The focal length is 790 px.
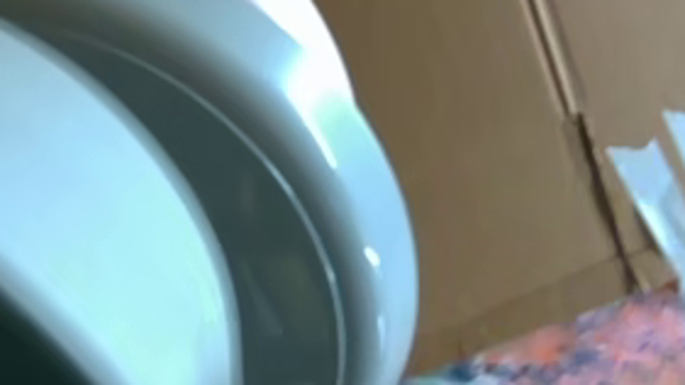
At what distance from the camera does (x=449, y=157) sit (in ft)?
2.75

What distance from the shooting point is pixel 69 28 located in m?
0.16

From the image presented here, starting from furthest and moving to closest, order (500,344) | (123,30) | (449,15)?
(500,344)
(449,15)
(123,30)

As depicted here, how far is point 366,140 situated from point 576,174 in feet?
2.36

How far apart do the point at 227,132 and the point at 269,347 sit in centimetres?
5.5

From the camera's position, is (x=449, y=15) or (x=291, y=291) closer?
(x=291, y=291)

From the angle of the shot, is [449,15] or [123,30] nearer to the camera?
[123,30]

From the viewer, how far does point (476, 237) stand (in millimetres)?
871

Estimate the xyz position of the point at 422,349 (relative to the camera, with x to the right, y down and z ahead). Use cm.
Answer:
(8.7, 17.4, 90.7)

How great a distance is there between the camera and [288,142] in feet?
0.55

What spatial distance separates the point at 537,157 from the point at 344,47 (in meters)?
0.24

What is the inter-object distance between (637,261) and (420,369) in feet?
0.87

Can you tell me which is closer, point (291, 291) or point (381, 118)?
point (291, 291)

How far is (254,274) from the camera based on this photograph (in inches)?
7.05

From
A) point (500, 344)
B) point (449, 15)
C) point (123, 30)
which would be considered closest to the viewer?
point (123, 30)

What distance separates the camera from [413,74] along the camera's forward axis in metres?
0.81

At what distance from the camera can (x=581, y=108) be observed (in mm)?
840

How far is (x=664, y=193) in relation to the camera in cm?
88.4

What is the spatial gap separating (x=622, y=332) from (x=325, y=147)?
84.8 centimetres

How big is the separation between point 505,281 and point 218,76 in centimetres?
76.6

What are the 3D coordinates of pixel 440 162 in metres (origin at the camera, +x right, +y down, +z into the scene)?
(0.099, -0.033, 0.838)

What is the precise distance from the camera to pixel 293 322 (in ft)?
0.61

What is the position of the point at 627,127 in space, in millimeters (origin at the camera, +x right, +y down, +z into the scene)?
(295, -69, 854)
